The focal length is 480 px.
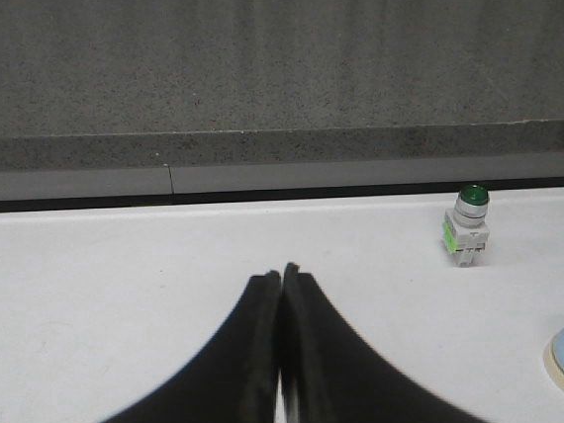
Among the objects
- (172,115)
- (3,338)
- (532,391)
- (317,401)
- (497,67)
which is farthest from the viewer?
(497,67)

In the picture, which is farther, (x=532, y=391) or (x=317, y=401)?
(x=532, y=391)

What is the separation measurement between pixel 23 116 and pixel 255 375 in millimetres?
509

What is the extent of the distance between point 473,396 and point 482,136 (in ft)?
0.862

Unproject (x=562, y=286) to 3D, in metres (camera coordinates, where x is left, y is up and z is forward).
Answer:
(-0.263, -0.070, 0.463)

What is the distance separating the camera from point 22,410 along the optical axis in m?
0.364

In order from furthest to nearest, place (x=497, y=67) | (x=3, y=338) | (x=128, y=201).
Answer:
(x=497, y=67), (x=128, y=201), (x=3, y=338)

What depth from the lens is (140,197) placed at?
1.797ft

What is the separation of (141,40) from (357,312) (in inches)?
18.42

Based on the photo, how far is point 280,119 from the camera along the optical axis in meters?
0.502

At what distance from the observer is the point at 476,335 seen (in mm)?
422

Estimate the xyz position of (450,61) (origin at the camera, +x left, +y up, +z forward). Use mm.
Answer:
(-214, 190, 614)

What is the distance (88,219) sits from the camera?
1.711ft

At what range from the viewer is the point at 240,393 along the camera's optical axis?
0.225 feet

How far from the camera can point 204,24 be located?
2.308 feet

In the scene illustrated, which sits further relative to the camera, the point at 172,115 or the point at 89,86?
the point at 89,86

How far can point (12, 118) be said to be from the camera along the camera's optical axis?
19.35 inches

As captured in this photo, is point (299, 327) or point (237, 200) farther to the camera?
point (237, 200)

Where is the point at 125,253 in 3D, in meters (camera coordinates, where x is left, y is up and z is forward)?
(0.156, -0.042, 0.486)

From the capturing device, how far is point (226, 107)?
1.699 ft

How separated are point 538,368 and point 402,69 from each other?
14.39 inches

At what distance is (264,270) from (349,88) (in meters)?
0.236

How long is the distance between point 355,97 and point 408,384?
0.497 metres
